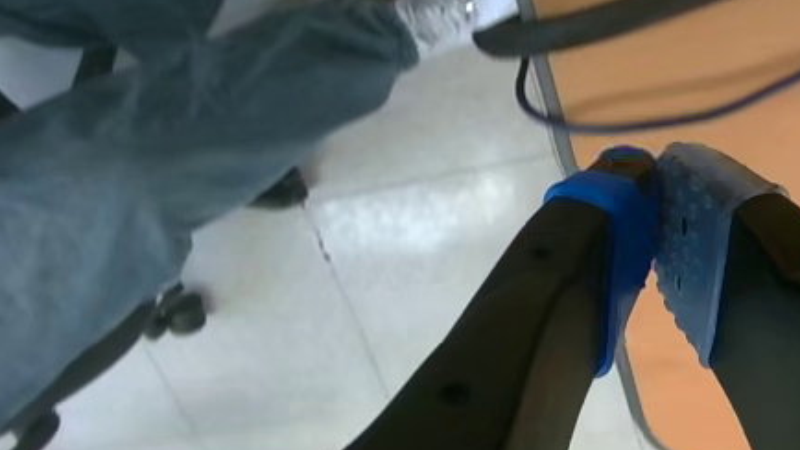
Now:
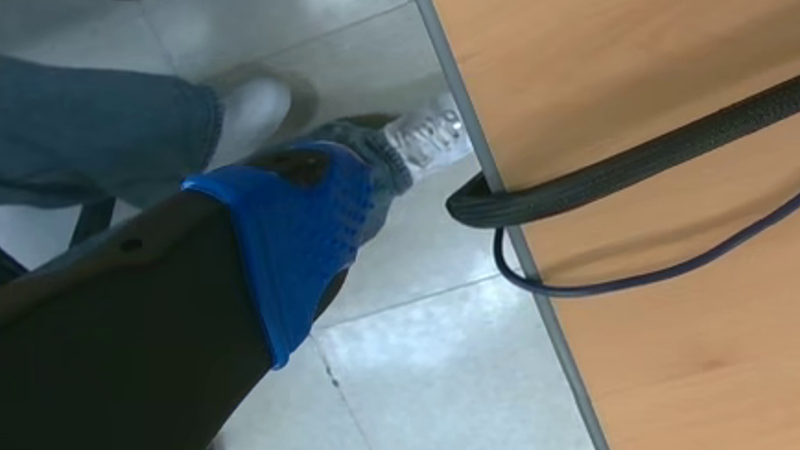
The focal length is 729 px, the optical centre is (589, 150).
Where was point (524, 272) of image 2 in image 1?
[546, 108]
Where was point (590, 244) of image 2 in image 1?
[618, 84]
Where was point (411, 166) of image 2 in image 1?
[420, 43]
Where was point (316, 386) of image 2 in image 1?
[307, 258]
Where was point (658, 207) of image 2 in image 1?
[692, 52]
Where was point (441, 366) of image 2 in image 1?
[432, 248]
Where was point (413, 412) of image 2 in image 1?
[402, 291]
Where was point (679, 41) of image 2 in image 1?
out of view
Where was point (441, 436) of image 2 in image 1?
[427, 316]
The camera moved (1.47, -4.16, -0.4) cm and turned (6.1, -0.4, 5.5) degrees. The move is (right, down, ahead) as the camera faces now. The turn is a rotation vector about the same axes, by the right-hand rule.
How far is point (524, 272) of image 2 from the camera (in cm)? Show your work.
Same point in image 1: (546, 108)
Lens distortion: small
Corrected for the turn = (546, 108) rotated by (-6.1, 0.4, -5.5) degrees = (551, 190)
Shift in y = 190 - 272 = -82 px
Pixels from centre = 190 - 150 = 40 px
Depth = (focal length * move down - pixels from centre * move ahead) / shift = (729 * (-4.16) - 40 * (-0.4)) / (-82) = (-3032.64 - (-16)) / (-82) = -3016.64 / (-82) = 36.8 cm
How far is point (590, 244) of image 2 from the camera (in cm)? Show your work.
Same point in image 1: (618, 84)
Lens distortion: small
Corrected for the turn = (618, 84) rotated by (-6.1, 0.4, -5.5) degrees = (620, 159)
Shift in y = 159 - 244 = -85 px
Pixels from centre = 159 - 150 = 9 px
Depth = (focal length * move down - pixels from centre * move ahead) / shift = (729 * (-4.16) - 9 * (-0.4)) / (-85) = (-3032.64 - (-3.6)) / (-85) = -3029.04 / (-85) = 35.6 cm
